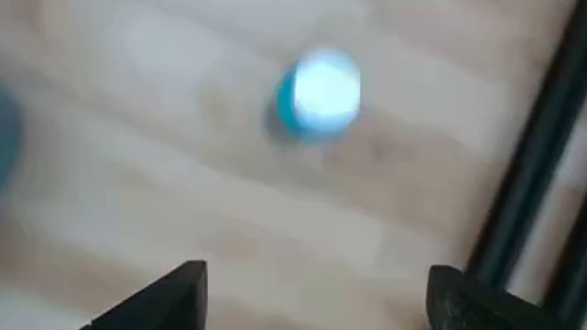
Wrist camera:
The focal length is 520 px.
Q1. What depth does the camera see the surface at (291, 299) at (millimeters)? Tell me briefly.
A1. It's 300 millimeters away.

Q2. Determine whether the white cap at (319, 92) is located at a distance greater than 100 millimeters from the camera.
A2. yes

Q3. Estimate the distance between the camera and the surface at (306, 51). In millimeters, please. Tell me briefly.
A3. It's roughly 303 millimeters from the lens.

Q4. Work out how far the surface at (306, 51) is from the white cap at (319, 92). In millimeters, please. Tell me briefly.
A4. About 104 millimeters, straight-line.

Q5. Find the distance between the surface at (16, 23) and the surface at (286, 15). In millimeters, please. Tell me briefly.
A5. They're about 150 millimeters apart.

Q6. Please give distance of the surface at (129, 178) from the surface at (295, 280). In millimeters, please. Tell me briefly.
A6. Looks like 113 millimeters.

